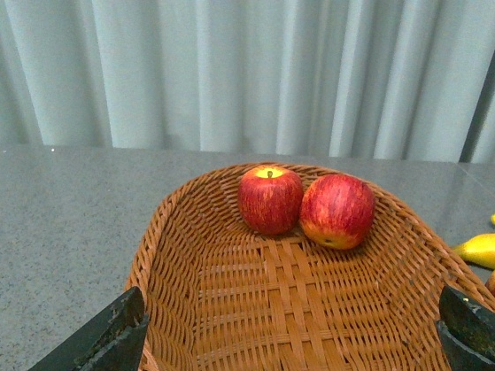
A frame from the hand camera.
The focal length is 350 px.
<question>Side of the banana at pixel (x=489, y=250) with respect to the end effector: left or right?</question>
<answer>right</answer>
<question>The dark red apple at pixel (x=270, y=190): still ahead of the fingertips after they advance 10 centimetres in the direction they face? (Y/N)</question>
<answer>Y</answer>
<question>you're the gripper. is the apple basket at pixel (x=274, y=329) less than 40 centimetres from your fingertips? (Y/N)</question>
<answer>Y</answer>
<question>distance from camera to the banana at pixel (x=489, y=250) in cm?</question>
<answer>approx. 35.3 centimetres</answer>
